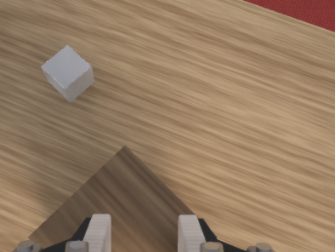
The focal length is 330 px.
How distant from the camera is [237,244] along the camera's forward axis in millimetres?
190

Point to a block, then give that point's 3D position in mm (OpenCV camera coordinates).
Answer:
(132, 232), at (-14, 43, 135)

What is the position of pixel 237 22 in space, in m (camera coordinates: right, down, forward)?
(0.049, -0.073, 0.238)

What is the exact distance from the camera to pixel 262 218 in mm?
196

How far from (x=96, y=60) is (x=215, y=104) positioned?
83mm

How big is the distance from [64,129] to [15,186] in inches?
1.67

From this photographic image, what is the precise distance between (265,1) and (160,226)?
1.20 meters

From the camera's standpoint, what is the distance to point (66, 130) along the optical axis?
7.83 inches

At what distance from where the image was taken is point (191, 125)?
0.21 meters

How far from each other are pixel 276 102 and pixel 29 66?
0.532 feet

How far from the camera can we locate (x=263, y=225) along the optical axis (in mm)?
195

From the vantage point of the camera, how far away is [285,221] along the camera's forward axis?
0.20 metres

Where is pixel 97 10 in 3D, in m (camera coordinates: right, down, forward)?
(-0.049, -0.081, 0.228)

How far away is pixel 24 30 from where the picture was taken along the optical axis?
217 mm

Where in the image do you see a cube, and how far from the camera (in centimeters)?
(68, 73), 18.8 centimeters

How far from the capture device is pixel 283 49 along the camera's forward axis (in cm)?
23.5
